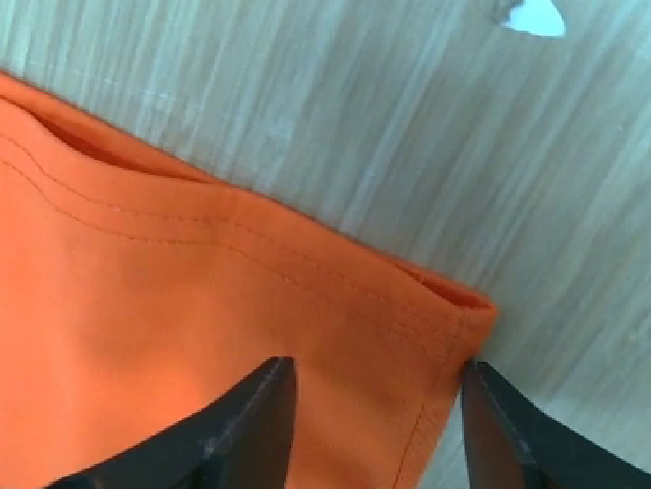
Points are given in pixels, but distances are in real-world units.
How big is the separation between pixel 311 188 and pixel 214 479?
80 mm

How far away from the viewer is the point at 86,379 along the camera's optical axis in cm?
18.7

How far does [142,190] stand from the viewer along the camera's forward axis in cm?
15.8

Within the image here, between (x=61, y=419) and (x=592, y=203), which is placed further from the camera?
(x=61, y=419)

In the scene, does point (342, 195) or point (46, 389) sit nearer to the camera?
point (342, 195)

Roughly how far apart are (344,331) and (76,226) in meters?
0.074

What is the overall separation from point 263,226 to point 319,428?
2.11 inches

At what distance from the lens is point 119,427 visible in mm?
187

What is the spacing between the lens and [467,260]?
0.462ft

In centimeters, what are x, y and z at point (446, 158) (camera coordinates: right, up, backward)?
(2.6, 1.8, -13.7)

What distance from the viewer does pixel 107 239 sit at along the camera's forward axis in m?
0.168

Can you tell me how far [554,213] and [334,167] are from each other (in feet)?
0.161

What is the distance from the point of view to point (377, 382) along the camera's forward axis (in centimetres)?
15.5

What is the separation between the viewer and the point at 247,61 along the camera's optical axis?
147 mm

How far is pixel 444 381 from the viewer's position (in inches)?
5.85

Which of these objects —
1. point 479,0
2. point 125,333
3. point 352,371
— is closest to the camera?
point 479,0

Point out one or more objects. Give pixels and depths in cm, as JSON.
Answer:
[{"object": "small white scrap", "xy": [531, 10], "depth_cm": 12.5}]

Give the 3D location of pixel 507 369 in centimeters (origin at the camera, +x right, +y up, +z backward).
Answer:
(4.2, -2.9, -14.4)
